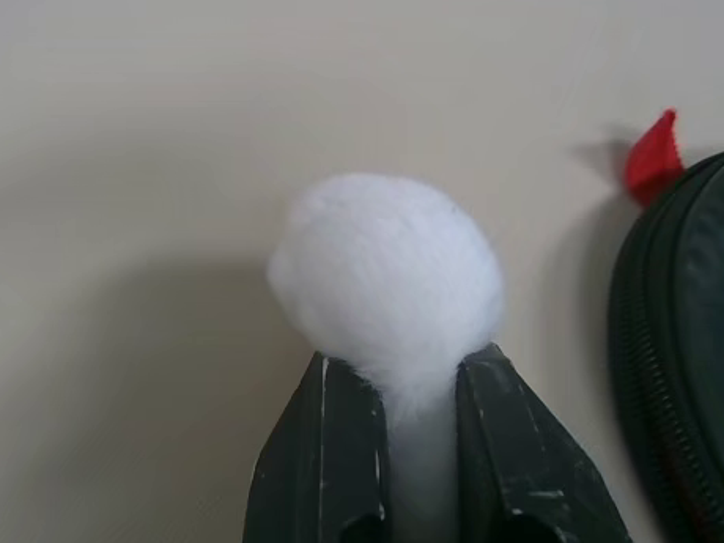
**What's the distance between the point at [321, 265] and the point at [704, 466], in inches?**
3.5 in

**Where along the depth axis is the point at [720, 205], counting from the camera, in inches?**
6.1 in

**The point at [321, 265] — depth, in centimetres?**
8.1 cm

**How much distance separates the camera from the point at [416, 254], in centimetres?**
8.0 cm

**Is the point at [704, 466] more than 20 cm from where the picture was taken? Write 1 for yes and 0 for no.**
0

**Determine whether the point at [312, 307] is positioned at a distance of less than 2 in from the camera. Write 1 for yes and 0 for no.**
0

